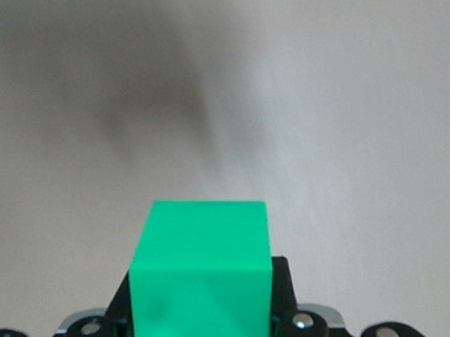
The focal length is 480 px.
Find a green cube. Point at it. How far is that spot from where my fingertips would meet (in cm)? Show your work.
Where the fingertips would meet: at (208, 283), depth ≈ 16.4 cm
Green cube: at (200, 288), depth ≈ 12.0 cm
Forward = object depth − fingertip depth = 12.0 − 16.4 = -4.4 cm
Right of the fingertips ≈ 0.1 cm
Down from the fingertips ≈ -1.5 cm
Total distance = √(forward² + right² + down²) = √((-4.4)² + 0.1² + (-1.5)²) = 4.6 cm
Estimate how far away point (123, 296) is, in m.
0.13
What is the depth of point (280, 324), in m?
0.12
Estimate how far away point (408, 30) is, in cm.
25.4
